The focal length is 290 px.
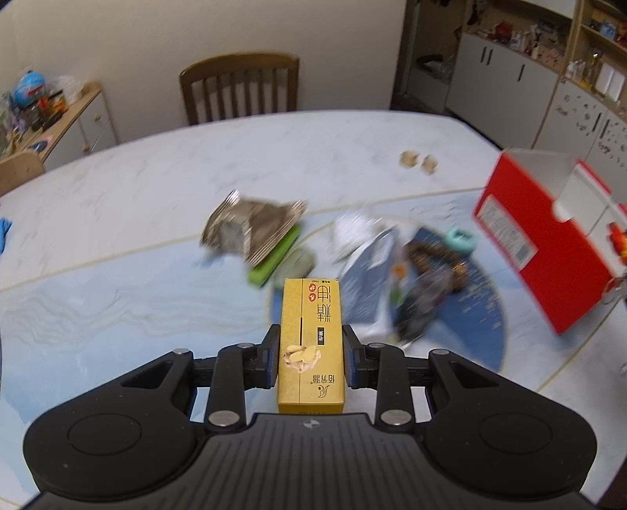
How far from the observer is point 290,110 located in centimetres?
107.6

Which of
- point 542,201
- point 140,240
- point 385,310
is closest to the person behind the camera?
point 385,310

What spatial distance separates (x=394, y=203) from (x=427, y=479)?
363 millimetres

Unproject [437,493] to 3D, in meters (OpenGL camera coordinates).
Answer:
(0.022, -0.041, -0.036)

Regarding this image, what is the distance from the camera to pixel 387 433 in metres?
0.057

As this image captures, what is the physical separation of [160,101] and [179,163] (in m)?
0.806

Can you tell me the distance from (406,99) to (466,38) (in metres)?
0.980

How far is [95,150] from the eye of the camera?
2.418ft

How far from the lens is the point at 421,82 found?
2.431m

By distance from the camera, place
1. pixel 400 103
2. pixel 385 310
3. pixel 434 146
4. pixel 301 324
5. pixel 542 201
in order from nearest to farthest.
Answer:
1. pixel 301 324
2. pixel 385 310
3. pixel 542 201
4. pixel 434 146
5. pixel 400 103

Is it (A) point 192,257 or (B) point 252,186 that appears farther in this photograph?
(B) point 252,186

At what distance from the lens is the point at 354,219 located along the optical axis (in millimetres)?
310

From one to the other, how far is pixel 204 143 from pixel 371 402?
1.504 ft

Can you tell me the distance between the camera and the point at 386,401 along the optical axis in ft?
0.230

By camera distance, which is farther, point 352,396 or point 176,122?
point 176,122

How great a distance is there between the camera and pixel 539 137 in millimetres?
1463

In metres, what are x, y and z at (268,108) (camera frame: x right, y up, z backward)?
(-0.176, 0.629, -1.088)

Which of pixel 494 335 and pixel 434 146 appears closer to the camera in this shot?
pixel 494 335

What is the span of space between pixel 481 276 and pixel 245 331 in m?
0.265

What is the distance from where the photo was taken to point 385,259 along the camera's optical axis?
0.730 ft

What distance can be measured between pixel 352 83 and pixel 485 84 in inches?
58.02

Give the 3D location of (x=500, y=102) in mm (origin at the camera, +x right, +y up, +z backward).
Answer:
(1470, 1228, -1674)

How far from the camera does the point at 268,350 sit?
0.113 metres
